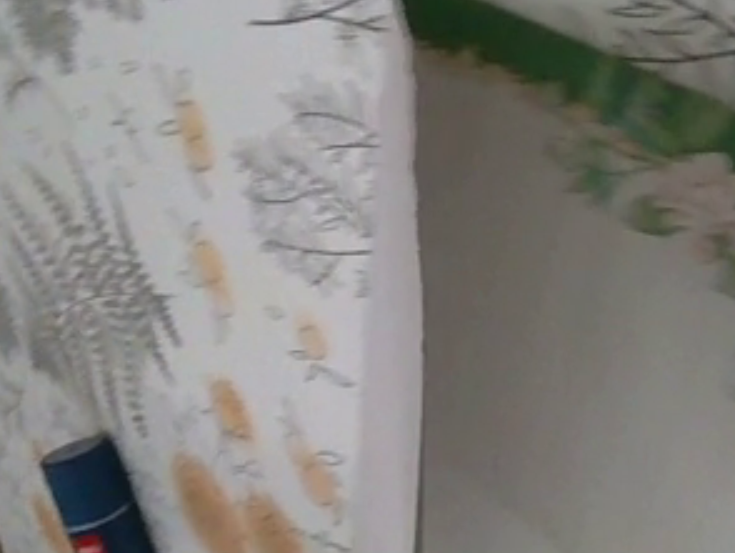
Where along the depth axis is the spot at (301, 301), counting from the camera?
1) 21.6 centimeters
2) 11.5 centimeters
1
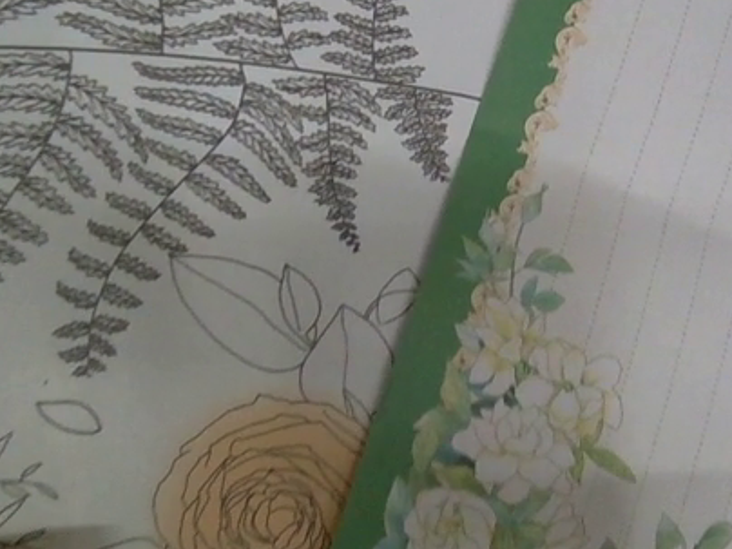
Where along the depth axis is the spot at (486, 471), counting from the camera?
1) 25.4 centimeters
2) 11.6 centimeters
2
